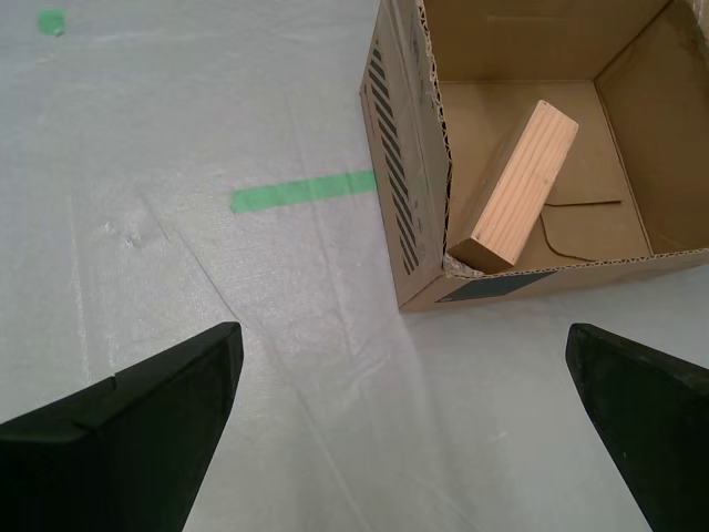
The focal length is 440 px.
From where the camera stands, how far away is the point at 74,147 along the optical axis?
32.1cm

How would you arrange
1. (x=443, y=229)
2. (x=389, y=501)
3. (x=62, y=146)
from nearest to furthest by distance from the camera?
(x=443, y=229) → (x=389, y=501) → (x=62, y=146)

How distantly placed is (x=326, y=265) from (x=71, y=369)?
7.07 inches

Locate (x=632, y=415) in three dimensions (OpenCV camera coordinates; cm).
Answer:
(5.3, 2.8, 8.4)

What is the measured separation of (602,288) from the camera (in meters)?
0.351

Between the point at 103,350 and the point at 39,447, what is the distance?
272mm

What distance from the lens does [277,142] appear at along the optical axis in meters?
0.347

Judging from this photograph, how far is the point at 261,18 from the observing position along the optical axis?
38.0 cm

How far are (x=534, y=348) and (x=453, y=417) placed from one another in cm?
8.3

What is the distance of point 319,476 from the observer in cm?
28.2

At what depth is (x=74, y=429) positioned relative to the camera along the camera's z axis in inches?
2.27

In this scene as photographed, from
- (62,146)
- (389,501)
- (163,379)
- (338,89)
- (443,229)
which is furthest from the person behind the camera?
(338,89)

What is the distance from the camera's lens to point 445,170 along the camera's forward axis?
0.540 feet

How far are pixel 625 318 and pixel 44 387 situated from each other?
1.380 feet

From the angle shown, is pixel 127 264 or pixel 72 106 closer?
pixel 127 264

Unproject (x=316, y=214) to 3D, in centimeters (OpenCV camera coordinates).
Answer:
(-3.4, -4.3, 33.4)

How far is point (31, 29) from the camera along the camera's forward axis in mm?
343

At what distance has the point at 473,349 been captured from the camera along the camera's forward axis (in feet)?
1.057

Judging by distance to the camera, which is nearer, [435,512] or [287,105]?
[435,512]

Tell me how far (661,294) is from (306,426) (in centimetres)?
30.8

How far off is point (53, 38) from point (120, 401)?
1.320 feet

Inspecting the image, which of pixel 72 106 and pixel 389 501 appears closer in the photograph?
pixel 389 501

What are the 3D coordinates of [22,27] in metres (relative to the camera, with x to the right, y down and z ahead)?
(-0.265, -0.192, 0.343)
